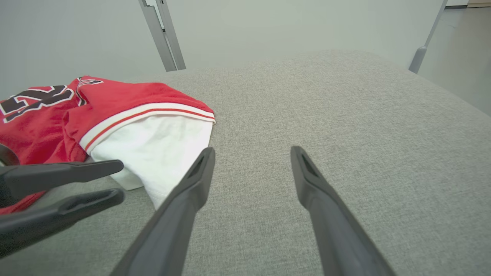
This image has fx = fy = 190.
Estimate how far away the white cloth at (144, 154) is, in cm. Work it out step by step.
Actual span ~ 8.6 cm
Edges: (120, 184), (177, 115)
Span in the image = sqrt((177 - 120)**2 + (184 - 115)**2) = 89 px
Depth = focal length * actual span / span in the image = 190 * 8.6 / 89 = 18.4 cm
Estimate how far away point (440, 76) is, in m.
0.88
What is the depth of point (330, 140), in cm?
20.4
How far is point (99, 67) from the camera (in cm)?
66.2
